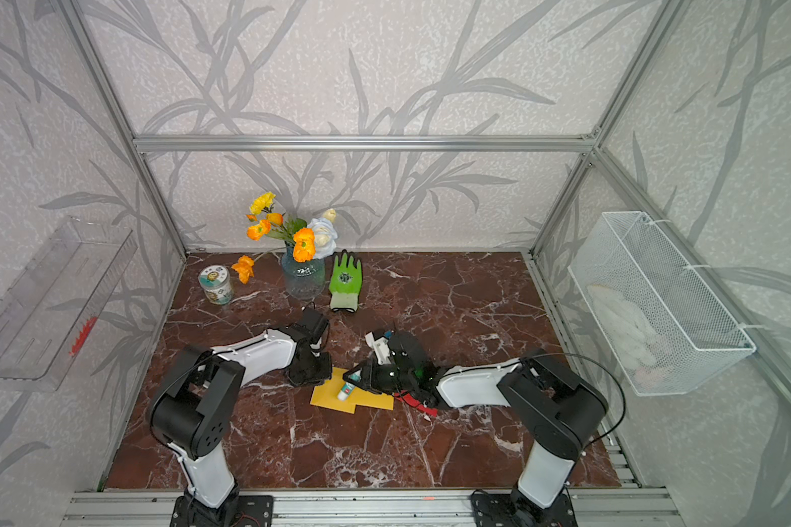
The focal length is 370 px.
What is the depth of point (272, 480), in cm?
79.9
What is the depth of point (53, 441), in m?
0.735
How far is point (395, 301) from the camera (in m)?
1.107
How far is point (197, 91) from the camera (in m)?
0.878
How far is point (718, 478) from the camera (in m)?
0.676
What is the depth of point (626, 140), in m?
0.889
